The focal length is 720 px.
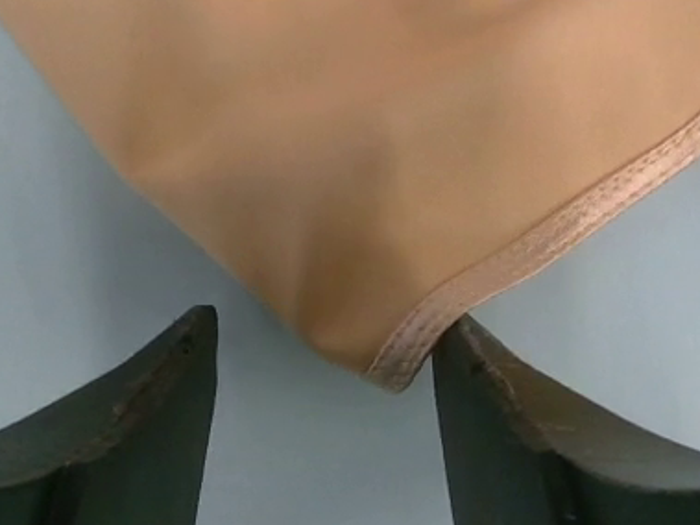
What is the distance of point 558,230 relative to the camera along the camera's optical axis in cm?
14.3

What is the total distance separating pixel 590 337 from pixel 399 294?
0.043 metres

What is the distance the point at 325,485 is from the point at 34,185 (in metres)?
0.091

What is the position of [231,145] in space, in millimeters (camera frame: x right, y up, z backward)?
(-24, 24, -144)

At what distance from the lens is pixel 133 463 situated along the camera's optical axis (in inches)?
3.36

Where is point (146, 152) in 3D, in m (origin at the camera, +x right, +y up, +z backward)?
(-0.042, 0.023, -0.148)

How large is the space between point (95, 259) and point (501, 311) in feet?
0.290

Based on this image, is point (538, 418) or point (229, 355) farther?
point (229, 355)

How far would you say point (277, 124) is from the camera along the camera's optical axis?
0.143 metres

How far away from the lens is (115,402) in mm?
94

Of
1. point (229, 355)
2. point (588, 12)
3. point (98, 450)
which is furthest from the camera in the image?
point (229, 355)

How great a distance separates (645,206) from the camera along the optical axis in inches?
6.01

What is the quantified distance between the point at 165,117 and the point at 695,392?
126 millimetres

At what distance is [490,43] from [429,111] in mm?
18

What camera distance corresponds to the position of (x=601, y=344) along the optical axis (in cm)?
15.6

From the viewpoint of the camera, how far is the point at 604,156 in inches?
5.56

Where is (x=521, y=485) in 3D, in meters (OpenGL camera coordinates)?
(0.019, -0.025, -0.082)

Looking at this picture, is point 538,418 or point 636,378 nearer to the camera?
point 538,418

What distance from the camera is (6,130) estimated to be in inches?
6.05

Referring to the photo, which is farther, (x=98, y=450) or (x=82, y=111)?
(x=82, y=111)

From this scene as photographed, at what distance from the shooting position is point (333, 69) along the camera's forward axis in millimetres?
143

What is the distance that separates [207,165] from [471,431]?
7.5 centimetres

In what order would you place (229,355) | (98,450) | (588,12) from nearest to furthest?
(98,450), (588,12), (229,355)
